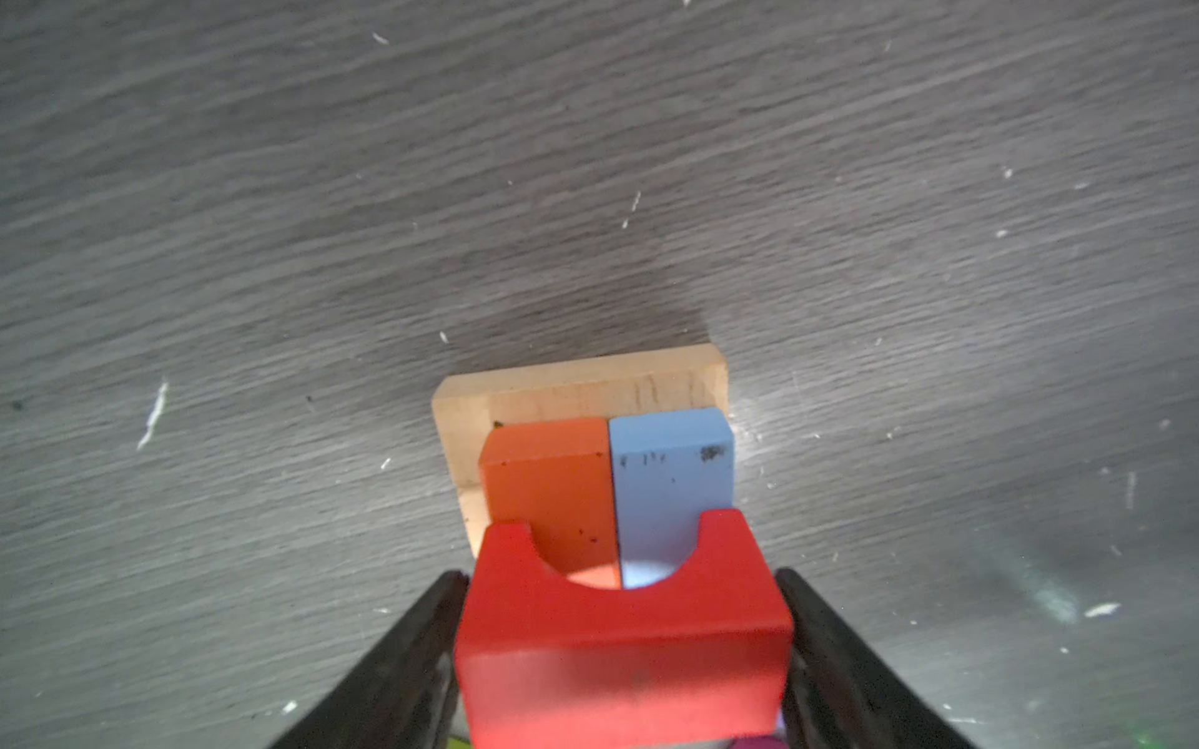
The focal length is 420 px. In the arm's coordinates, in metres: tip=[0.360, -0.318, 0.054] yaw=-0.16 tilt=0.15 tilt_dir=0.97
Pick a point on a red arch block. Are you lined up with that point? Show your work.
Red arch block: pixel (623, 636)
Where the gripper would land: (608, 601)
Gap right in the picture ≈ 0.001 m
Gap up in the picture ≈ 0.011 m (measured parallel to the ground, though from here the point appears below the landing spot)
Picture right, in the arm's axes = (cos(yaw), sin(yaw)) = (cos(-0.16), sin(-0.16)) = (0.987, -0.159)
Picture up, in the arm's axes = (-sin(yaw), cos(yaw)) = (0.159, 0.987)
Move = gap right × picture right + gap up × picture up = 0.001 × (0.987, -0.159) + 0.011 × (0.159, 0.987) = (0.003, 0.011) m
Target = tip + move = (0.360, -0.318) + (0.003, 0.011) = (0.363, -0.307) m
Distance to move = √(0.003² + 0.011²) = 0.011 m
Lined up (within 0.02 m)? 0.011 < 0.02, so yes
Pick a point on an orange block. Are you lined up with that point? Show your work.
Orange block: pixel (552, 480)
Where the gripper would land: (608, 601)
Gap right in the picture ≈ -0.013 m
Gap up in the picture ≈ 0.022 m
Picture right, in the arm's axes = (cos(yaw), sin(yaw)) = (cos(-0.16), sin(-0.16)) = (0.987, -0.159)
Picture up, in the arm's axes = (-sin(yaw), cos(yaw)) = (0.159, 0.987)
Move = gap right × picture right + gap up × picture up = -0.013 × (0.987, -0.159) + 0.022 × (0.159, 0.987) = (-0.009, 0.024) m
Target = tip + move = (0.360, -0.318) + (-0.009, 0.024) = (0.351, -0.294) m
Distance to move = √((-0.009)² + 0.024²) = 0.026 m
Lined up (within 0.02 m)? 0.026 ≥ 0.02, so no
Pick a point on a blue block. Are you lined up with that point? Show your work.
Blue block: pixel (672, 466)
Where the gripper would land: (608, 601)
Gap right in the picture ≈ 0.015 m
Gap up in the picture ≈ 0.025 m
Picture right, in the arm's axes = (cos(yaw), sin(yaw)) = (cos(-0.16), sin(-0.16)) = (0.987, -0.159)
Picture up, in the arm's axes = (-sin(yaw), cos(yaw)) = (0.159, 0.987)
Move = gap right × picture right + gap up × picture up = 0.015 × (0.987, -0.159) + 0.025 × (0.159, 0.987) = (0.019, 0.022) m
Target = tip + move = (0.360, -0.318) + (0.019, 0.022) = (0.379, -0.296) m
Distance to move = √(0.019² + 0.022²) = 0.029 m
Lined up (within 0.02 m)? 0.029 ≥ 0.02, so no
